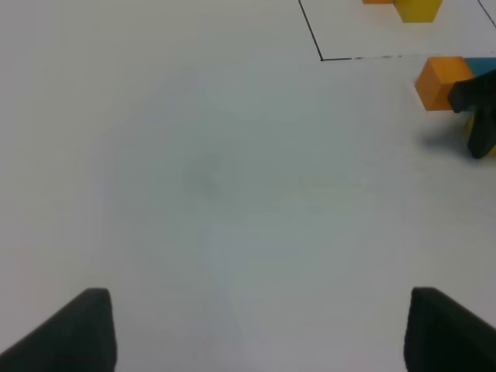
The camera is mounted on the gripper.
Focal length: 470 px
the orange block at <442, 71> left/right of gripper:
right
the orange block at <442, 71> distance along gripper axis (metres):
0.379
